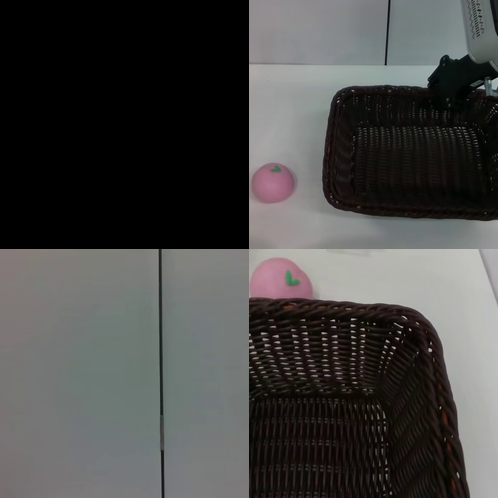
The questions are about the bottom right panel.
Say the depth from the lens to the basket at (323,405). approx. 34.5 centimetres
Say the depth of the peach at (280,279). approx. 34.8 centimetres
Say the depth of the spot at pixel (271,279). approx. 34.7 centimetres
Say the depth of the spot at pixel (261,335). approx. 27.4 centimetres
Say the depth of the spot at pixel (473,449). approx. 35.7 centimetres
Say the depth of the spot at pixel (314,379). approx. 33.3 centimetres
